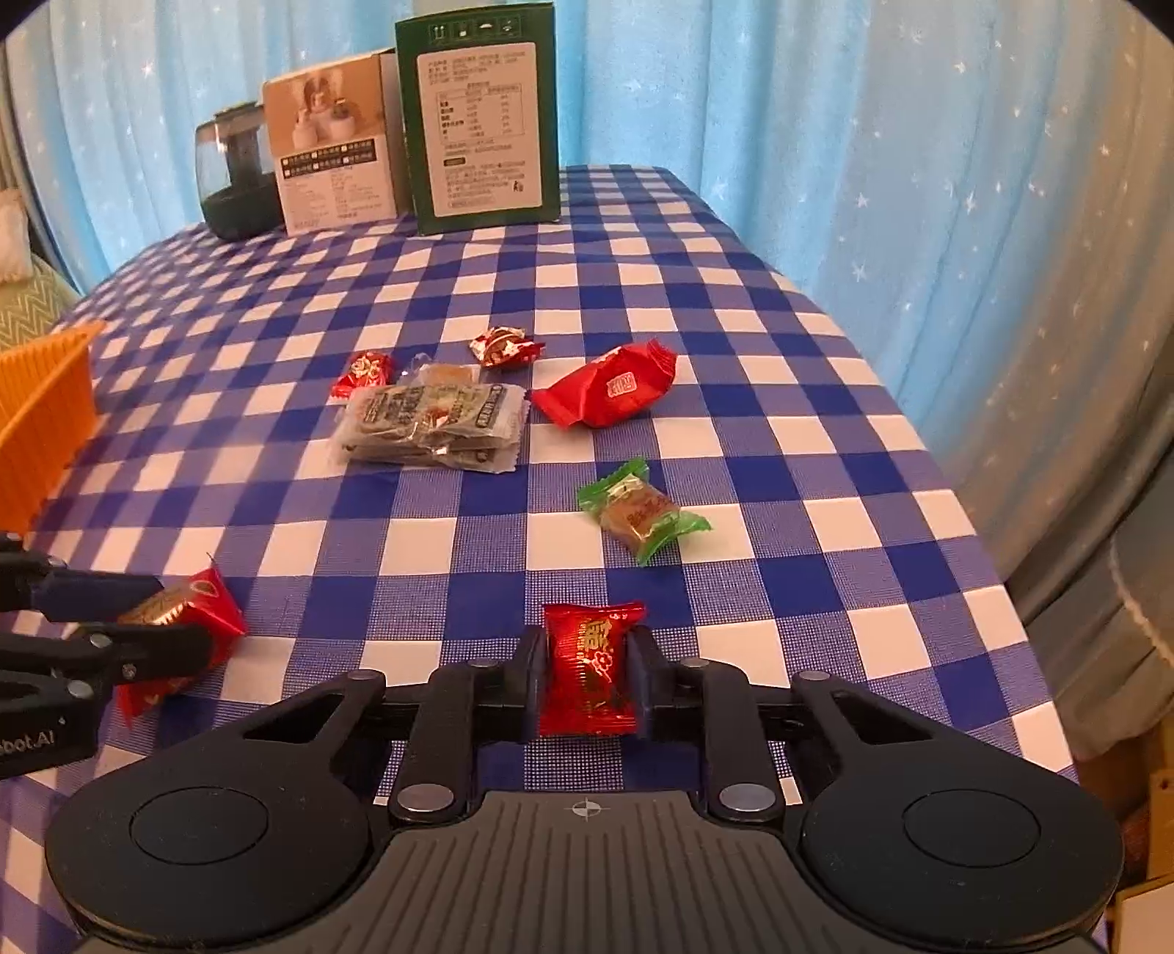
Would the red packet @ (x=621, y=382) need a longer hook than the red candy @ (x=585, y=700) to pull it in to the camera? yes
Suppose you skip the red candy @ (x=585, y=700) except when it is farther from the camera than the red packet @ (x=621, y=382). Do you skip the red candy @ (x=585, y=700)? yes
